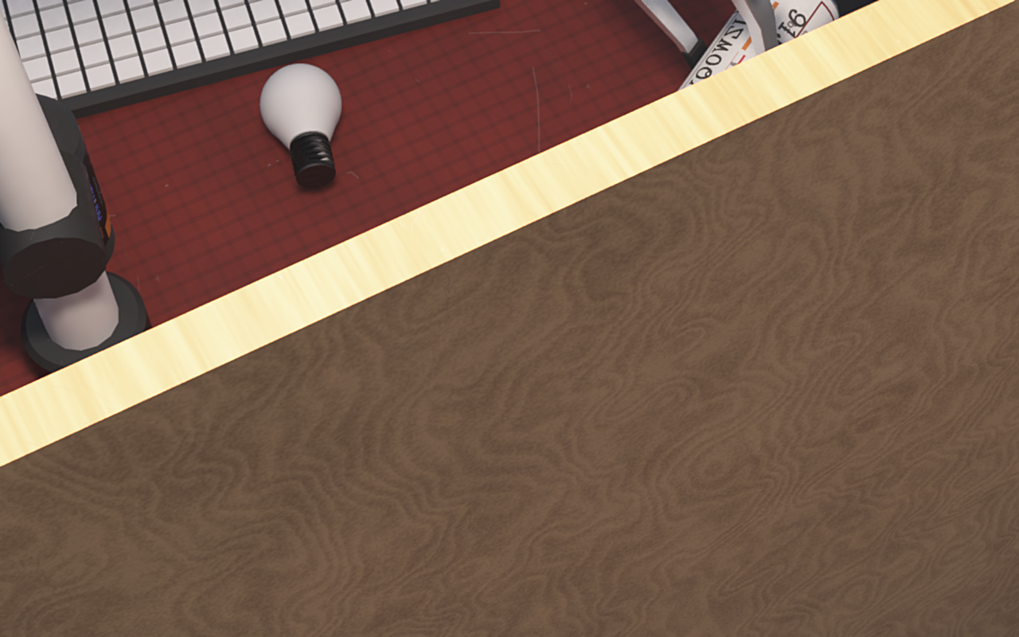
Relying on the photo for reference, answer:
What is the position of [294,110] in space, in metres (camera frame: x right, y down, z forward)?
(-0.133, -0.129, 1.283)

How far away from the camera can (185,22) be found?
4.450 ft

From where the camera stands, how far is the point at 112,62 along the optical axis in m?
1.344

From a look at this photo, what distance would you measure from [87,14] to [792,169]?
815 mm

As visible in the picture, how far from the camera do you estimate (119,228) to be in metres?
1.294

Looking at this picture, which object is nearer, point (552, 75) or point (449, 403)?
point (449, 403)

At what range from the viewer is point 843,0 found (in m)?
2.589

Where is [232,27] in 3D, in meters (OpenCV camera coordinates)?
(-0.181, -0.190, 1.353)

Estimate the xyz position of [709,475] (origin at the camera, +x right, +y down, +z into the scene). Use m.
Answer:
(0.079, 0.062, 0.813)

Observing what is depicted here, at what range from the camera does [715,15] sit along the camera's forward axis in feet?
4.496

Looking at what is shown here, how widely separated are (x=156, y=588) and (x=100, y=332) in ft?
1.846

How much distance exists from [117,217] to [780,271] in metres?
0.686

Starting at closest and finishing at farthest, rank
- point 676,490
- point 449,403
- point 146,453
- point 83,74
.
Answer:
1. point 146,453
2. point 449,403
3. point 676,490
4. point 83,74

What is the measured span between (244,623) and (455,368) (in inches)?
5.30

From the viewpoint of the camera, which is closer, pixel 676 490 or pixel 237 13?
pixel 676 490

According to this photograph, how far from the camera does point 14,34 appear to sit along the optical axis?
53.48 inches

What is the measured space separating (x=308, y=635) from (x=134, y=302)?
1.697ft

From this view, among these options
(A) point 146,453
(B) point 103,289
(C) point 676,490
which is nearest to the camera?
(A) point 146,453

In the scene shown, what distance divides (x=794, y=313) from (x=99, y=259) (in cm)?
50.7

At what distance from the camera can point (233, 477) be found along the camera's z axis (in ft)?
2.059

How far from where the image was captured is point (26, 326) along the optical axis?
1.217 metres

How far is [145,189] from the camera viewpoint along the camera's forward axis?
1309 millimetres

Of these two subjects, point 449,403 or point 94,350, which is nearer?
point 449,403
